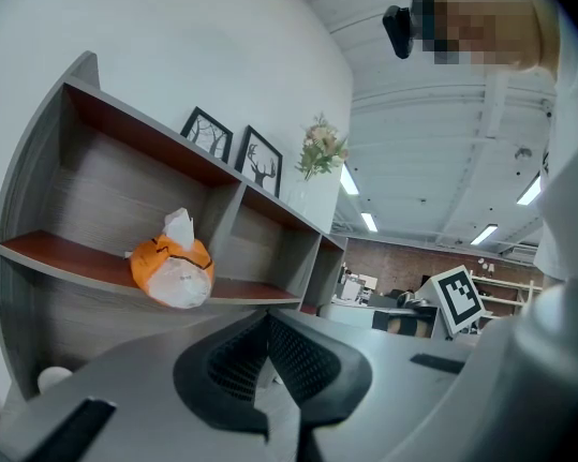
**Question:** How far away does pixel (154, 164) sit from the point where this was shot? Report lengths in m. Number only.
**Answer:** 0.242

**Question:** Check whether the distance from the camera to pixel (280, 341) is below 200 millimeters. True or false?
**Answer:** true

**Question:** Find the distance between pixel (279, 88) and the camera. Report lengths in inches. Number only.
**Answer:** 19.1

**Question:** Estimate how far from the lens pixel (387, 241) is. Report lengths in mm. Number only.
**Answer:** 4256

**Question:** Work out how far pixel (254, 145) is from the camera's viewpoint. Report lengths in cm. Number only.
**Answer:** 41.5

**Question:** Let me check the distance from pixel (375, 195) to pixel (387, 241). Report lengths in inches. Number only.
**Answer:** 71.6

